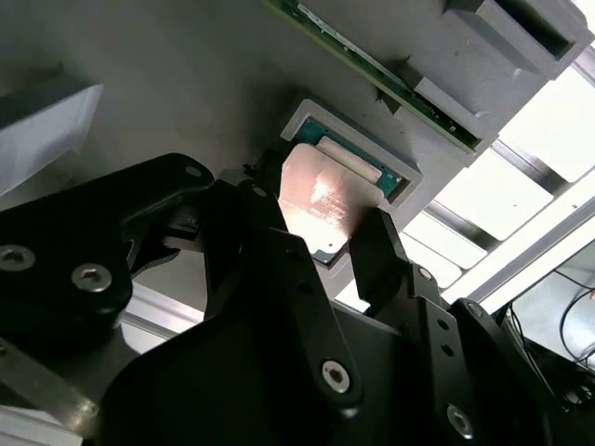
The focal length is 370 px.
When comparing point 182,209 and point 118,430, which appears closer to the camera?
point 118,430

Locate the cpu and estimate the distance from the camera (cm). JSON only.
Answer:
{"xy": [324, 199], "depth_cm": 14.6}

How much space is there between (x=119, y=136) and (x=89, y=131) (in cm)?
1.3

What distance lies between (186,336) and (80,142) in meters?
0.12

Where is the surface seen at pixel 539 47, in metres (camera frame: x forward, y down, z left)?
(0.108, -0.052, -0.072)

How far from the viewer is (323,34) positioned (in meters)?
0.11

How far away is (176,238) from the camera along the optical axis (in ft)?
0.33

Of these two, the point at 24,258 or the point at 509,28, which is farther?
the point at 509,28

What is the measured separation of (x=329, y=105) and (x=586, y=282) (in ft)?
4.37

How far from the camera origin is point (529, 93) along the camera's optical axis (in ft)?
0.45

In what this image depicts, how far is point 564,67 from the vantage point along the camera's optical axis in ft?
0.36

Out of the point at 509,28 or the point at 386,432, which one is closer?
the point at 386,432

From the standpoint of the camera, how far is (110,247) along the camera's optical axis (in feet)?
0.24

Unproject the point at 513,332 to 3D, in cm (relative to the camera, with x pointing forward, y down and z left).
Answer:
(105.8, 32.2, -63.1)

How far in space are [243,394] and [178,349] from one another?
13 mm

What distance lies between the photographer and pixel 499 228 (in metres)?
0.18

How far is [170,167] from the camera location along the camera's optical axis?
0.339 ft

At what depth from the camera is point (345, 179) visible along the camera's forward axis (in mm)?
143
